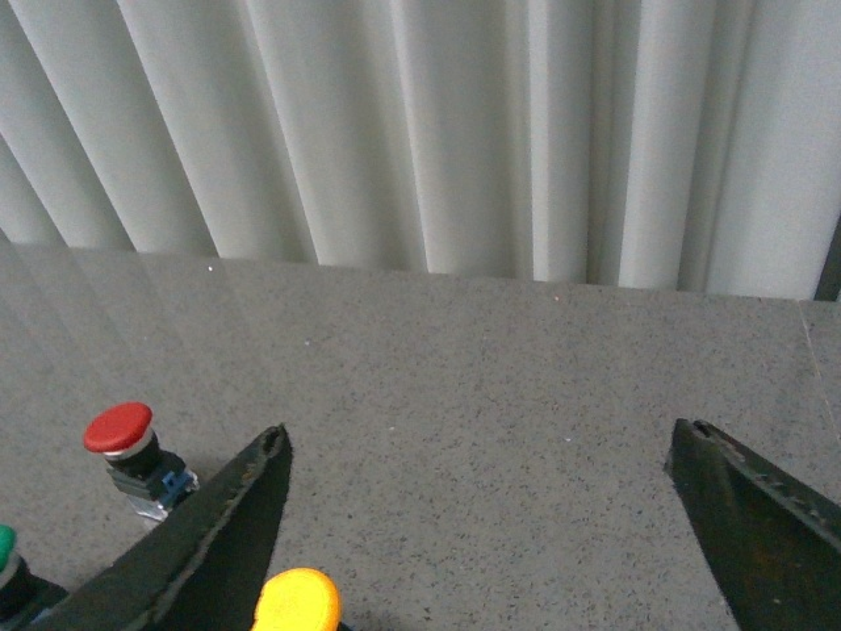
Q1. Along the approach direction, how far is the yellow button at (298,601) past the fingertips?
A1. That'd be 1.8 inches.

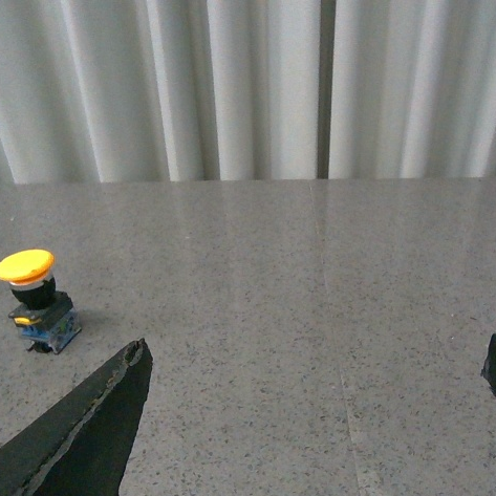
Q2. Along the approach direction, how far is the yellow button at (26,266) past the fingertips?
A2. That'd be 7.0 inches.

